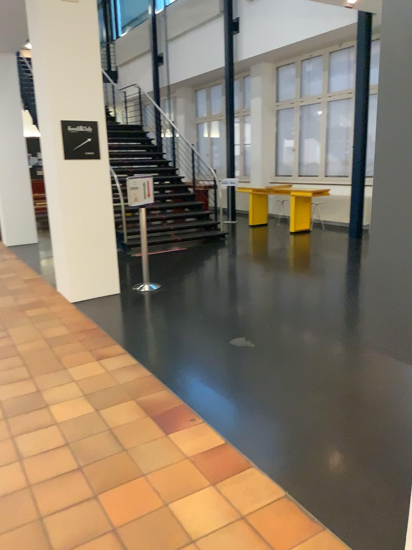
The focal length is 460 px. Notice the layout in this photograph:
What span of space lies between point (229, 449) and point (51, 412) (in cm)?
118

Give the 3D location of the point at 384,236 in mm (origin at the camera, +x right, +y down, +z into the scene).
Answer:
(568, -103, 1447)

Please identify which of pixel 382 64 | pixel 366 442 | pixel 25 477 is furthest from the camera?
pixel 366 442

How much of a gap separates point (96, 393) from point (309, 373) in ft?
4.95

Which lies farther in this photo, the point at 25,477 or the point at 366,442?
the point at 366,442

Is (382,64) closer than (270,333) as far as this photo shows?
Yes

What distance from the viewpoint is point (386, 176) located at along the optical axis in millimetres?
1419

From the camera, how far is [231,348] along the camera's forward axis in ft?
12.5

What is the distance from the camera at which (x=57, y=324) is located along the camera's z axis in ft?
14.7

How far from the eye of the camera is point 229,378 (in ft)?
10.8

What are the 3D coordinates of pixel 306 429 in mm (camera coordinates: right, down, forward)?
(584, 922, 2619)

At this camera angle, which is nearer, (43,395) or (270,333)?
(43,395)

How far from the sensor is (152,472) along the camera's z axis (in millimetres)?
2293

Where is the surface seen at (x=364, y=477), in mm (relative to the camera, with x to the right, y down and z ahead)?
(778, 1012, 2221)

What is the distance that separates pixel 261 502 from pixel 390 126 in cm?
167

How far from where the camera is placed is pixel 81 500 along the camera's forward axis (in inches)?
83.4

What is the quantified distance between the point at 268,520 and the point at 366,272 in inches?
47.0

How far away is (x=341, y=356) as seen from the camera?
359 cm

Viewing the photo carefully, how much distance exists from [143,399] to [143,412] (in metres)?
0.17

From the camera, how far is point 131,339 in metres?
4.11

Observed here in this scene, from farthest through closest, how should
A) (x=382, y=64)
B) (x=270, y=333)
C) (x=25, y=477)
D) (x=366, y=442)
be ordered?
(x=270, y=333)
(x=366, y=442)
(x=25, y=477)
(x=382, y=64)

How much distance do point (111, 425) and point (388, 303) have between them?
1881mm

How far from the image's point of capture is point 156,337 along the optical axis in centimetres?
413
